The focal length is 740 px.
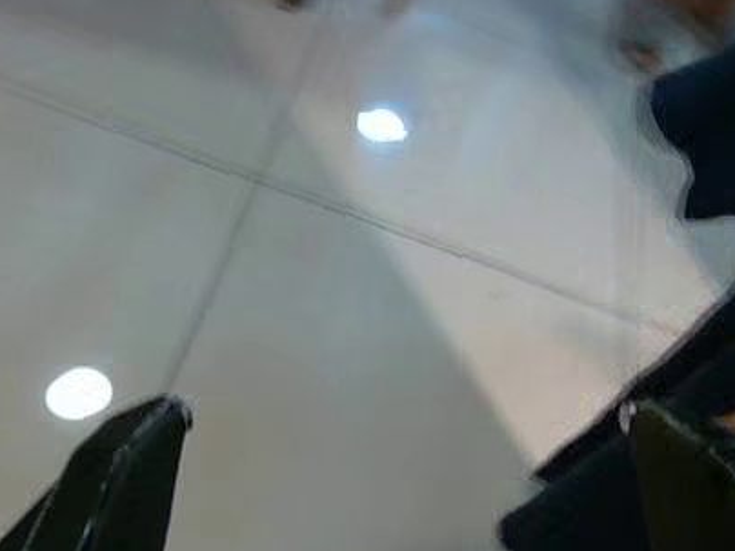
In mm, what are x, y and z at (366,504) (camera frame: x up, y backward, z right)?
(-248, -786, -2)

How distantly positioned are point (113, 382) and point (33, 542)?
74.2cm

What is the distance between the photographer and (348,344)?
87.4cm

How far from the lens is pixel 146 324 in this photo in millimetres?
814

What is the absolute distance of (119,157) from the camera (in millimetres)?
921

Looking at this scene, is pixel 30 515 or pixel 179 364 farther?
pixel 179 364

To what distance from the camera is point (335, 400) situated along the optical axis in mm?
831

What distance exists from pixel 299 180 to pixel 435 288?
0.229 m

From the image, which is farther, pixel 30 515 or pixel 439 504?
pixel 439 504

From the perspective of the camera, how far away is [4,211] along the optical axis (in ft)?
2.744

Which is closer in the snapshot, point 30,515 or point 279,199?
point 30,515

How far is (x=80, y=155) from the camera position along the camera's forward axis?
0.905m

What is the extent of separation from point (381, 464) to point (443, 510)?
8.4 cm

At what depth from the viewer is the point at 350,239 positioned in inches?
37.79

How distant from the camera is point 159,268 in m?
0.855

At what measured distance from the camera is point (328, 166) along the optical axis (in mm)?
1020

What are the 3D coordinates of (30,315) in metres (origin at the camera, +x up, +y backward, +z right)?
(-0.043, -0.784, -0.362)

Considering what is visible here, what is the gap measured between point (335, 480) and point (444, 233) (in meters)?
0.384

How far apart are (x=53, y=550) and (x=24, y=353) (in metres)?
0.767

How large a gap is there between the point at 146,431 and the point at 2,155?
891 mm

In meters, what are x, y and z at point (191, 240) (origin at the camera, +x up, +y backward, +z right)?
(0.040, -0.887, -0.210)
